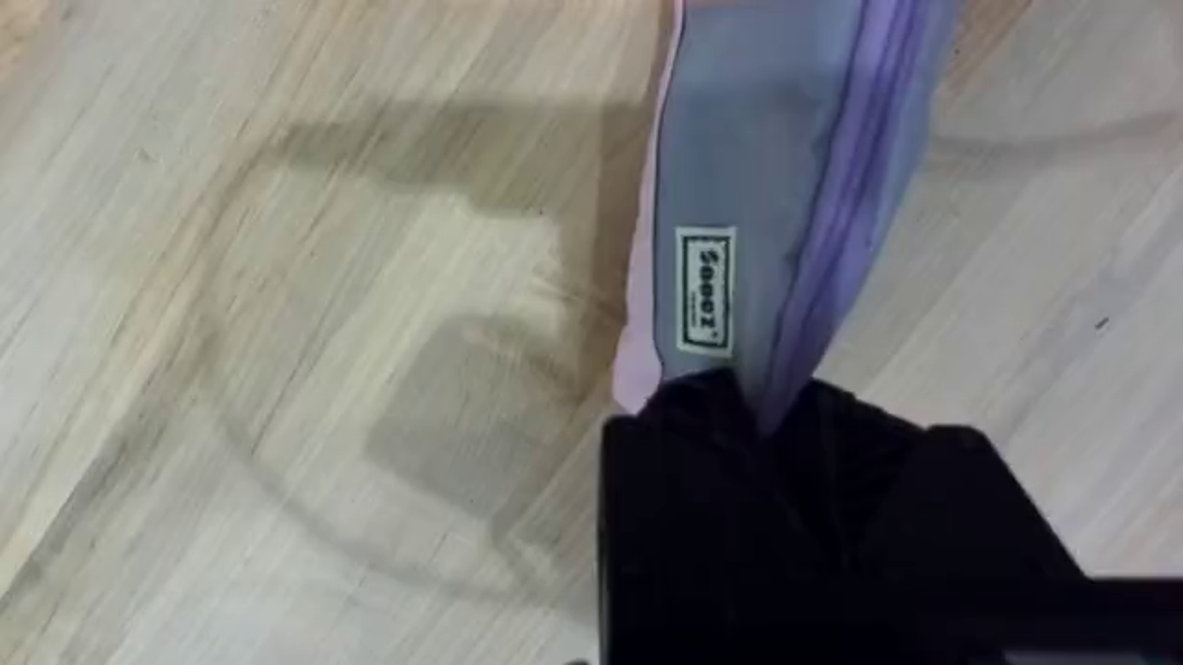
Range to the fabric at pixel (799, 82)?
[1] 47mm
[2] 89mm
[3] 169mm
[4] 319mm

[3]

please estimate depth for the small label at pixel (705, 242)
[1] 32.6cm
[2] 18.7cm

[2]

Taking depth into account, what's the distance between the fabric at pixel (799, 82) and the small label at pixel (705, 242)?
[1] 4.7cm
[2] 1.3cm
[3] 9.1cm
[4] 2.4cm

[1]

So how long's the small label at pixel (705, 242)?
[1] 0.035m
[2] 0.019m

[1]

